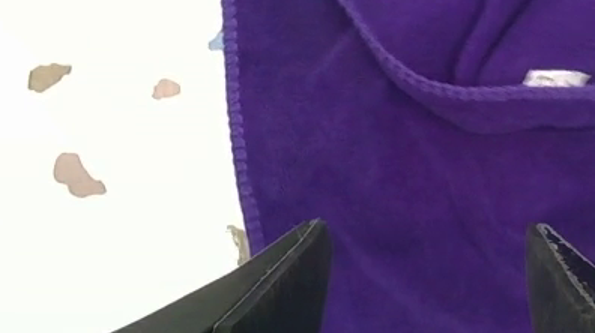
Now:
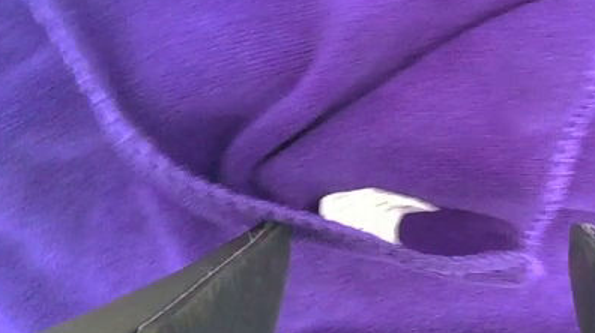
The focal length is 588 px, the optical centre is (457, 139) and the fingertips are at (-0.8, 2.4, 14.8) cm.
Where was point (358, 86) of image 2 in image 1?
out of view
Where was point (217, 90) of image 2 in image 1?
[441, 23]
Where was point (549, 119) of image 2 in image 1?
out of view
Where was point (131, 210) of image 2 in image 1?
[406, 138]
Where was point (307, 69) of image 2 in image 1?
out of view
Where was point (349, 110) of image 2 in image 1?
[522, 13]
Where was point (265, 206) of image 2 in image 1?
[490, 90]
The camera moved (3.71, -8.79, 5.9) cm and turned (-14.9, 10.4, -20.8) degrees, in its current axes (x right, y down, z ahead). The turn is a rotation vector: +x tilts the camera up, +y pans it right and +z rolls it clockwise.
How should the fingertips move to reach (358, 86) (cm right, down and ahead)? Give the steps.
Same point in image 1: out of view, so can't triangulate
Estimated depth: about 14.1 cm
Right of the camera = (x - centre x) * depth / focal length = (358 - 457) * 14.1 / 588 = -2.4 cm
Down from the camera = (y - centre y) * depth / focal length = (86 - 139) * 14.1 / 588 = -1.3 cm
Offset = (right, down, depth) - fingertips = (-2.4, -1.3, 14.1) - (-0.8, 2.4, 14.8) = (-1.6, -3.7, -0.7) cm
Would closing now pinch that exact spot? no
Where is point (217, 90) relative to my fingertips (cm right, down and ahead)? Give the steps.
Same point in image 1: (441, 23)
Lens distortion: small
With the camera's turn undone = (441, 23) rotated by (14.9, -10.4, 20.8) degrees = (405, -167)
Parallax in y = -167 - 90 = -257 px
Pixels from centre = -167 - 139 = -306 px
Depth = (focal length * move down - pixels from centre * move ahead) / parallax = (588 * (-8.79) - (-306) * 5.9) / (-257) = (-5168.52 - (-1805.4)) / (-257) = -3363.12 / (-257) = 13.1 cm
Right of the camera = (x - centre x) * depth / focal length = (217 - 457) * 13.1 / 588 = -5.3 cm
Down from the camera = (y - centre y) * depth / focal length = (90 - 139) * 13.1 / 588 = -1.1 cm
Offset = (right, down, depth) - fingertips = (-5.3, -1.1, 13.1) - (-0.8, 2.4, 14.8) = (-4.5, -3.5, -1.7) cm
Would closing now pinch that exact spot? no
